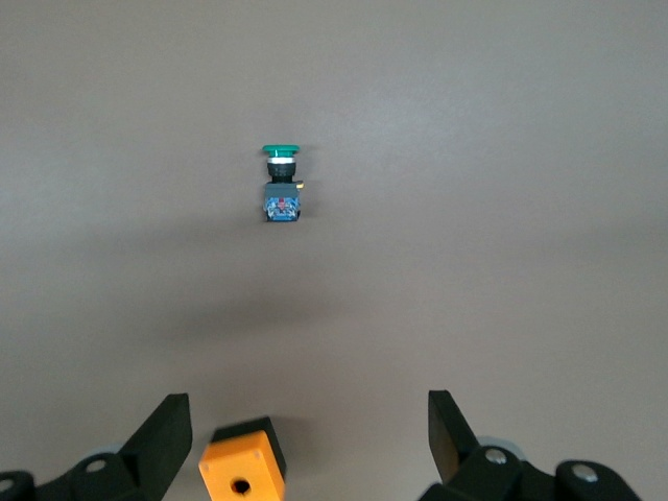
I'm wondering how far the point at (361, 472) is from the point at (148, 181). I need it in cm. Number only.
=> 43.7
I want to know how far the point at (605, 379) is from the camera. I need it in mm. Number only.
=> 491
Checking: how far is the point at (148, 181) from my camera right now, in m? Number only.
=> 0.438
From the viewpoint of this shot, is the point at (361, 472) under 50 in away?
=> Yep.
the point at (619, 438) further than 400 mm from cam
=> Yep.
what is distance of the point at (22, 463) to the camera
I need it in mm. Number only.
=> 505
